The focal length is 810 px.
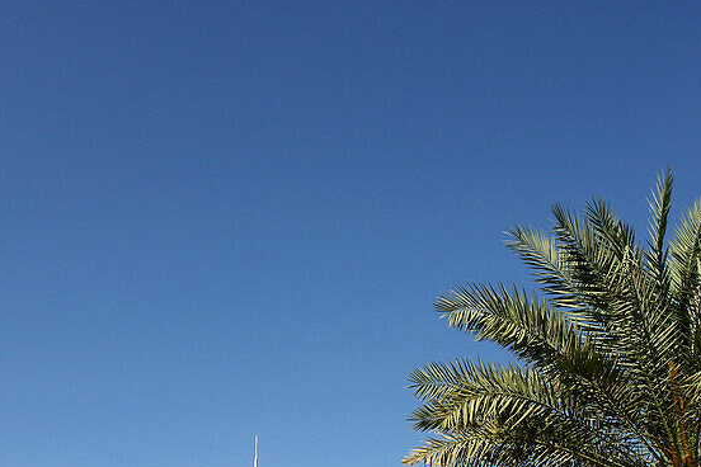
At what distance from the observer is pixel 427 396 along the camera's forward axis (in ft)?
41.2

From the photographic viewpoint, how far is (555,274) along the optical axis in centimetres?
1268

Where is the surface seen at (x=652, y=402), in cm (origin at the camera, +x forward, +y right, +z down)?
(1155, 433, 246)

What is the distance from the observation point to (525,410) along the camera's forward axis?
11.6 meters

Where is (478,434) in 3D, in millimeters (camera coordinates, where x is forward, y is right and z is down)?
(12114, 1946, 3082)

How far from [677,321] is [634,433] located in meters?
1.76

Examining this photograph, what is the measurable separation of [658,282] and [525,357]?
2252mm

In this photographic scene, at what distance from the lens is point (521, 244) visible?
42.5 ft

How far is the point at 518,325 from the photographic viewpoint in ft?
39.7

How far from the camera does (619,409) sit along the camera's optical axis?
11751 millimetres

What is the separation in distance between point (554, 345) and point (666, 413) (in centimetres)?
179

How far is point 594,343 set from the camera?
1242 centimetres

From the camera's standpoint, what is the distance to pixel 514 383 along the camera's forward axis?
11781 mm

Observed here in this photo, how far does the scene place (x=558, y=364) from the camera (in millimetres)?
11759

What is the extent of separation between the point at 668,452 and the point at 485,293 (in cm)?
346

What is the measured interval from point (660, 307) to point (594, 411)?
1.81m

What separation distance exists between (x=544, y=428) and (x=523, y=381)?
2.84 feet

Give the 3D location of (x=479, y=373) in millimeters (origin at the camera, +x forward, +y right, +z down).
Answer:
(11990, 1932, 2124)
